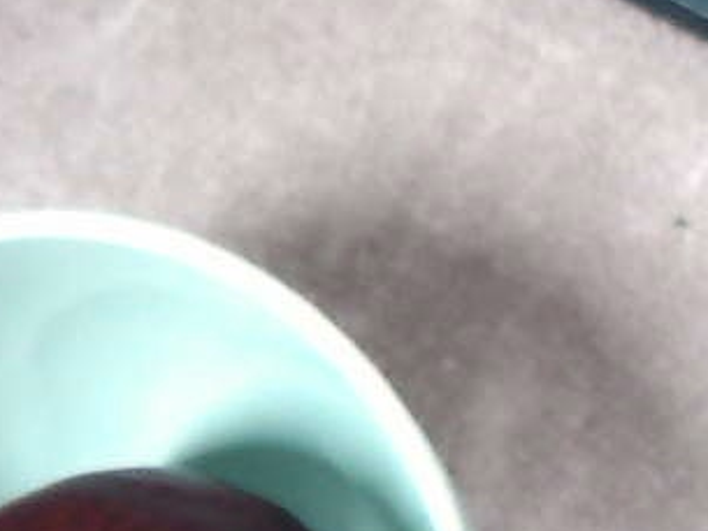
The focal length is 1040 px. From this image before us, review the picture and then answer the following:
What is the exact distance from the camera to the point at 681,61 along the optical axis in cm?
17.0

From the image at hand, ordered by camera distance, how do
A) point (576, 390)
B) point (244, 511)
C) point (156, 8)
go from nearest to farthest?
1. point (244, 511)
2. point (576, 390)
3. point (156, 8)

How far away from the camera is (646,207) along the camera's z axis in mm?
168

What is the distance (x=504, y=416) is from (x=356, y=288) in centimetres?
3.5

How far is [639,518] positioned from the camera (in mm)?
159

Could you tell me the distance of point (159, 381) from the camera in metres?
0.171

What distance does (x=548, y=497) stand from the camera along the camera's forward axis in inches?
6.46

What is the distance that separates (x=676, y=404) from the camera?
16.0 cm

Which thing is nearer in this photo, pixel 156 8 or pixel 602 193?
pixel 602 193

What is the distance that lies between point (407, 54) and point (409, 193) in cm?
2.5

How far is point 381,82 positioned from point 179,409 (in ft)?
0.218

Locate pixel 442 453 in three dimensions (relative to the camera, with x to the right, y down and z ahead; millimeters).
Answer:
(14, 31, 171)

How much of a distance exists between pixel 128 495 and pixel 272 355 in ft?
0.093

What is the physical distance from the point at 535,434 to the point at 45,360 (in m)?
0.078

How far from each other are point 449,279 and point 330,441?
0.117 ft

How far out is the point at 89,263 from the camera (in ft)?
0.491

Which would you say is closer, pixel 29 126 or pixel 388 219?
pixel 388 219

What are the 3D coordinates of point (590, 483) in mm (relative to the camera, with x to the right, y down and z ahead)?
(38, 35, 162)

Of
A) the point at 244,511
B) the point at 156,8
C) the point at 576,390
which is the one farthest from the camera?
the point at 156,8

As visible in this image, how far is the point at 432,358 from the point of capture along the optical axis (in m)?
0.175

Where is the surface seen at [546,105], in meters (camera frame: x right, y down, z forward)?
(0.033, -0.027, 0.177)

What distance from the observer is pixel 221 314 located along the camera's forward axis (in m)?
0.152

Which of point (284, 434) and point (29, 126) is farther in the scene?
point (29, 126)
